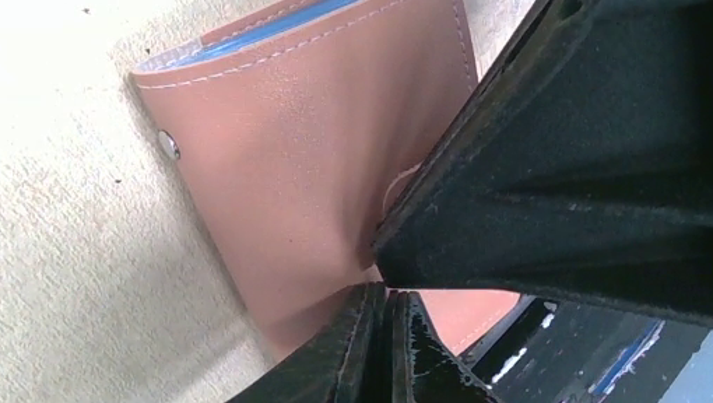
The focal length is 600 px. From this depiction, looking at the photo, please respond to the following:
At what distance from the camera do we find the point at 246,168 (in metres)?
0.127

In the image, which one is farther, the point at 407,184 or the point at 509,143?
the point at 407,184

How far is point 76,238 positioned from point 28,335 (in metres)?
0.022

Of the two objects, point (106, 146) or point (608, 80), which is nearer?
point (608, 80)

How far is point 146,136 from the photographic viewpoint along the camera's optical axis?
0.131 meters

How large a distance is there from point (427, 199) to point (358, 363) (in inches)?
1.55

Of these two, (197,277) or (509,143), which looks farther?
(197,277)

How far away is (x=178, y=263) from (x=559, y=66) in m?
0.096

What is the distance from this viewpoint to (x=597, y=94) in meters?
0.094

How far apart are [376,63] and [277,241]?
4.5 centimetres

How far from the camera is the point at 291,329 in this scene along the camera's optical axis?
146 mm

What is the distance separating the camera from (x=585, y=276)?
0.378ft

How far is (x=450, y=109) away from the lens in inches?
5.76

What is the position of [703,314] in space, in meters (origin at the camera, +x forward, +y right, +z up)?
(0.099, 0.061, -0.020)

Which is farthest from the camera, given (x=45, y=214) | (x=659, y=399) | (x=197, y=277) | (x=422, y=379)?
(x=659, y=399)

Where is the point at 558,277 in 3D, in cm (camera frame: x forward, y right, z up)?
(11.8, 4.1, -1.5)

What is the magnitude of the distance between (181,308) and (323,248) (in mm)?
37

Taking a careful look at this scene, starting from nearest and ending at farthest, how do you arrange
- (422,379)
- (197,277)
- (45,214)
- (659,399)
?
(422,379) < (45,214) < (197,277) < (659,399)

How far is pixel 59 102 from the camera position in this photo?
4.74 inches

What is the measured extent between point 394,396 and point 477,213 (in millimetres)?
48

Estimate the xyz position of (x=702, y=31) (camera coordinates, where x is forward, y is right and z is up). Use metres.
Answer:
(0.081, 0.049, 0.024)

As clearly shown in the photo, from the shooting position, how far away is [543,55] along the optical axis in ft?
0.293

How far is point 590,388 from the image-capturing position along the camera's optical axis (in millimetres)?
257
